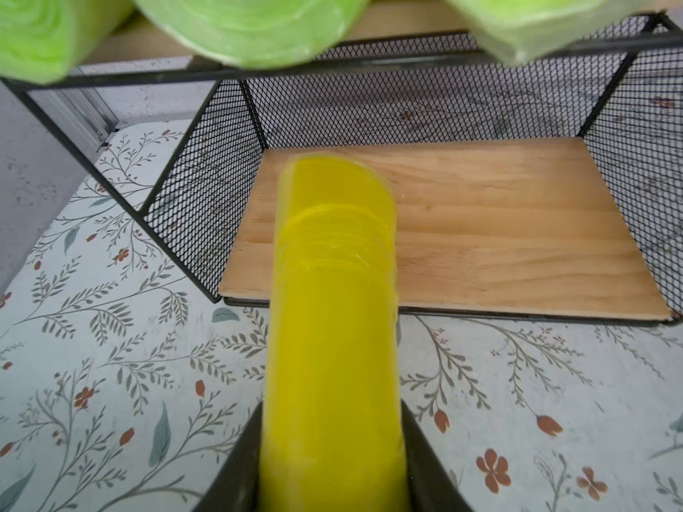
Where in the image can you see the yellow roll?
(333,287)

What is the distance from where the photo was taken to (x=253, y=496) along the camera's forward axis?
2.66 inches

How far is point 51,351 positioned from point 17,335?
0.041 meters

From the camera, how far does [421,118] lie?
301mm

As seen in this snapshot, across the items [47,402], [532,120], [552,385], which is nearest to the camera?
[552,385]

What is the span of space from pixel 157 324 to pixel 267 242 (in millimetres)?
100

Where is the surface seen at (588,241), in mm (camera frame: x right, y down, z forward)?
(164, -9, 191)

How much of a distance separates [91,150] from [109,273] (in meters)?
0.199

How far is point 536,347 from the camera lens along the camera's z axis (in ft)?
0.572

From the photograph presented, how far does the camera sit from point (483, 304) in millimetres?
178

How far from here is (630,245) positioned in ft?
0.615

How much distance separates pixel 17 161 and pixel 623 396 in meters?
0.586

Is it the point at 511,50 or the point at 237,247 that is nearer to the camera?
the point at 511,50

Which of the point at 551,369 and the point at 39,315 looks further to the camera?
the point at 39,315

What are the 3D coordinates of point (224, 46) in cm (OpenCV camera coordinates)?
(-2.6, -4.4, 6.3)

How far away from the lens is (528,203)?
0.697 feet

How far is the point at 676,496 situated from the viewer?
5.38 inches

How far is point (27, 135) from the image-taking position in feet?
1.105
